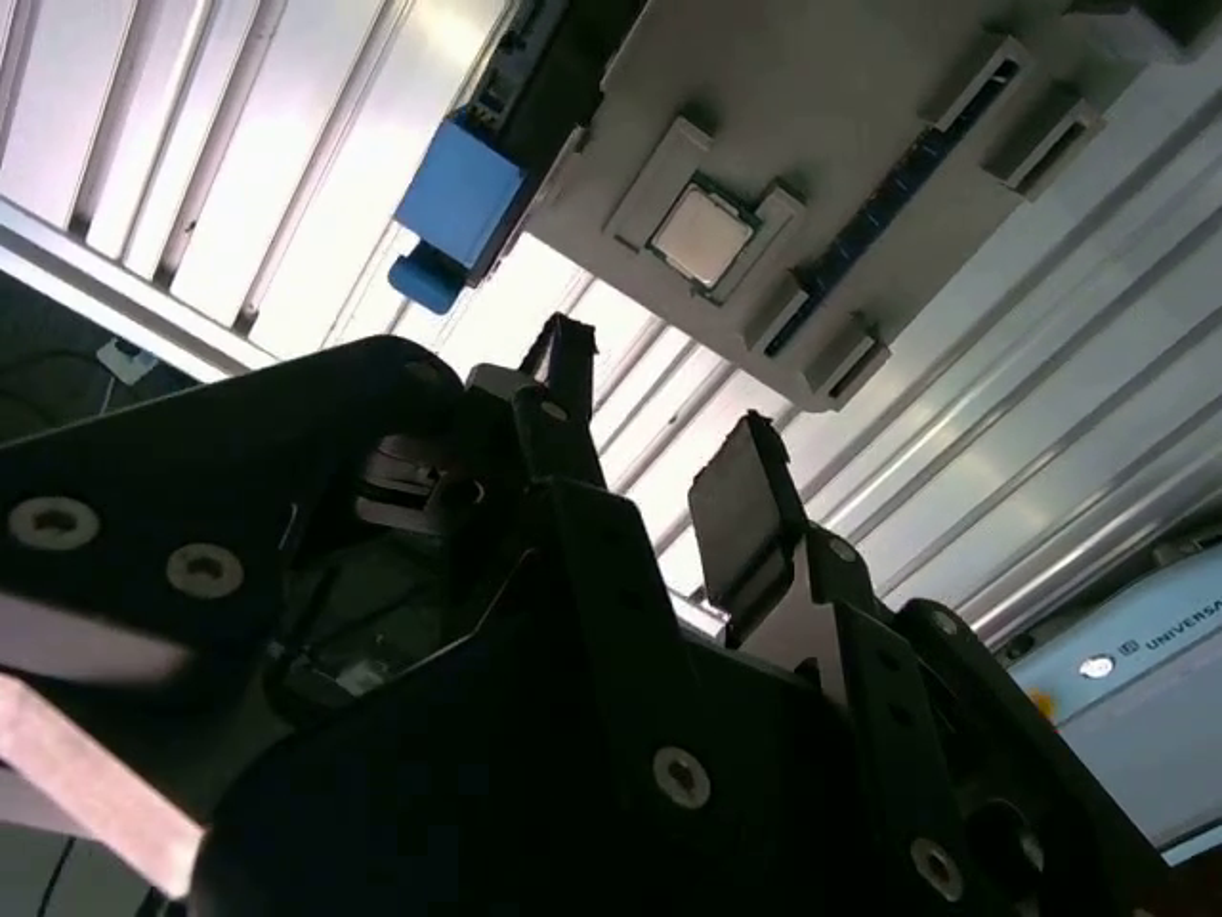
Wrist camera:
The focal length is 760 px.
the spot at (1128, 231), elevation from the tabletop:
0 mm
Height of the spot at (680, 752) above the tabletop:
289 mm
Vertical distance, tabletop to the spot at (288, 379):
250 mm
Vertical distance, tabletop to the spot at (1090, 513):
0 mm
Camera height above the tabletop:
332 mm
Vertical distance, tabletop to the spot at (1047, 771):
270 mm
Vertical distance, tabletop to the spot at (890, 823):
290 mm
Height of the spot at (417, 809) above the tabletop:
297 mm
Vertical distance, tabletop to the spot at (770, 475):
219 mm
